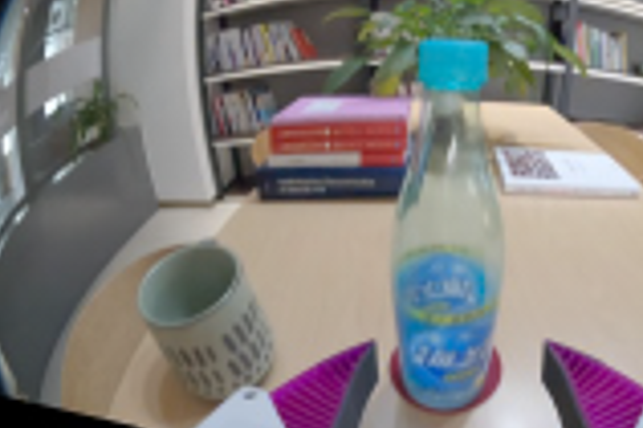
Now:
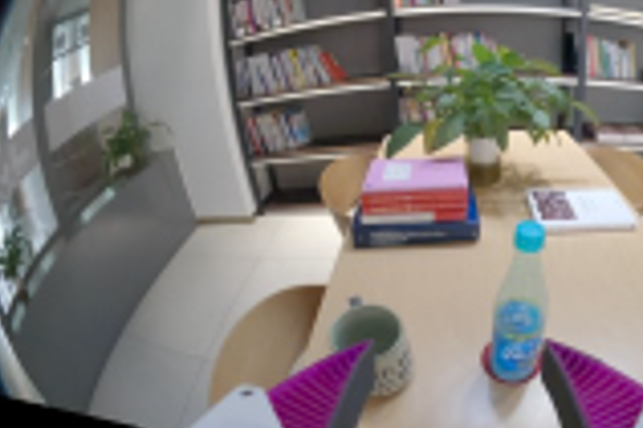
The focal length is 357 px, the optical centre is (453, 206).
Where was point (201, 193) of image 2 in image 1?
[164, 174]
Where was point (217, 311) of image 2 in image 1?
hidden
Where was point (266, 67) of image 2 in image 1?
[237, 42]
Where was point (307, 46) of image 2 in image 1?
[279, 22]
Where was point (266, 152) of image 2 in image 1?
[229, 132]
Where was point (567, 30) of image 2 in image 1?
[555, 17]
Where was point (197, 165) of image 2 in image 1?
[161, 142]
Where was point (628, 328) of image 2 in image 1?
out of view
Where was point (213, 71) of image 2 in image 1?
[183, 43]
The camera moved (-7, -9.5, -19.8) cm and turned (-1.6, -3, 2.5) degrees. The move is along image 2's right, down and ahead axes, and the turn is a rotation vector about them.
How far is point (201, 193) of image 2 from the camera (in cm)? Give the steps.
In image 1: (164, 174)
Lens distortion: too large to triangulate
Depth by eye ≈ 210.1 cm
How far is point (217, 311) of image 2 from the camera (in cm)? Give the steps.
In image 1: hidden, so can't triangulate
Depth by eye ≈ 145.9 cm
